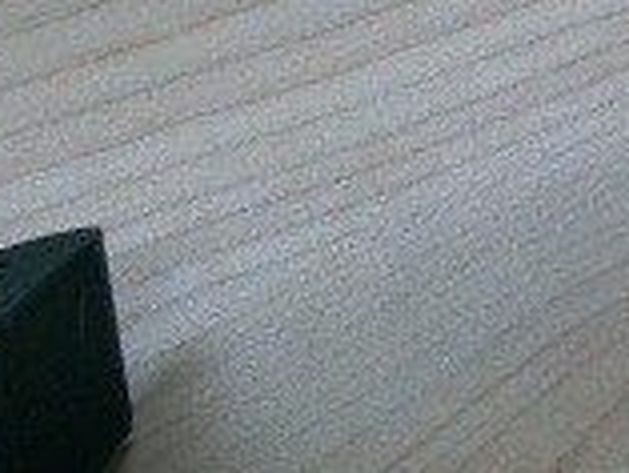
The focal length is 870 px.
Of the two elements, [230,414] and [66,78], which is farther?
[66,78]

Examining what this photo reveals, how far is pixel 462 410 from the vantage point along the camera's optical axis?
87 mm

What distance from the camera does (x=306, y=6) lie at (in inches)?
4.39

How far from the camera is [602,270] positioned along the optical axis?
0.091m

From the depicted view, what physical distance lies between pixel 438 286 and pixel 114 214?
0.123 feet

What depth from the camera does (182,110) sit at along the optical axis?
107 millimetres

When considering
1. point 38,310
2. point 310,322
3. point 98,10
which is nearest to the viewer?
point 38,310

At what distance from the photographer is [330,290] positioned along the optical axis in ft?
0.311

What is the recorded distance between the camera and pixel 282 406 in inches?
3.55

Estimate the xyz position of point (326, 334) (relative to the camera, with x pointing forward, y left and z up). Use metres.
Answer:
(0.093, -0.002, -0.010)

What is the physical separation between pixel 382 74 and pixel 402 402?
1.60 inches

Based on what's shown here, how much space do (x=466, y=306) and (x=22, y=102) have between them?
5.9cm

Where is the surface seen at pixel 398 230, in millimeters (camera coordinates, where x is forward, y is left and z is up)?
(97, -10, 1)

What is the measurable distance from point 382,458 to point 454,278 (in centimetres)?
2.1

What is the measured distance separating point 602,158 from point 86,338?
58 mm

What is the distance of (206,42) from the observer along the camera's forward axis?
0.364ft

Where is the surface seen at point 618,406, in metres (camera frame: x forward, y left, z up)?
(0.085, -0.031, -0.017)

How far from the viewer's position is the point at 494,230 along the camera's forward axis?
9.5 cm

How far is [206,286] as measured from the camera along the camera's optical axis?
9.7 centimetres

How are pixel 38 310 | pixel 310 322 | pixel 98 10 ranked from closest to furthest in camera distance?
pixel 38 310 < pixel 310 322 < pixel 98 10

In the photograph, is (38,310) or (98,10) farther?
(98,10)

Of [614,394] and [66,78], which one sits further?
[66,78]

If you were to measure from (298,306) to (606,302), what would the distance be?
33 millimetres
